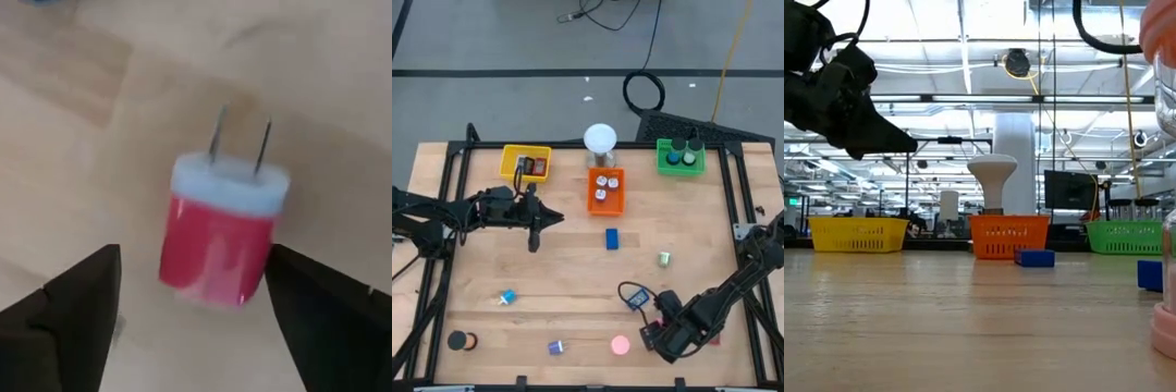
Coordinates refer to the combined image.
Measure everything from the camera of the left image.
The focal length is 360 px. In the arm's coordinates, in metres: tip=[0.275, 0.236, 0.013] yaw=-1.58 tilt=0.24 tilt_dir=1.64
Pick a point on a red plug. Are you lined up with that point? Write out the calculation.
Red plug: pixel (223, 241)
Going straight down, the gripper lands at: (192, 257)
Error right in the picture ~ 0.010 m
Error up in the picture ~ 0.013 m
Picture right, in the arm's axes = (cos(yaw), sin(yaw)) = (cos(-1.58), sin(-1.58)) = (-0.009, -1.000)
Picture up, in the arm's axes = (-sin(yaw), cos(yaw)) = (1.000, -0.009)
Move = error right * picture right + error up * picture up = 0.010 * (-0.009, -1.000) + 0.013 * (1.000, -0.009) = (0.013, -0.010) m
Target = tip + move = (0.275, 0.236) + (0.013, -0.010) = (0.288, 0.226) m
Length of the move = sqrt(0.013**2 + (-0.010)**2) = 0.016 m
Lined up (within 0.02 m)? 0.016 < 0.02, so yes
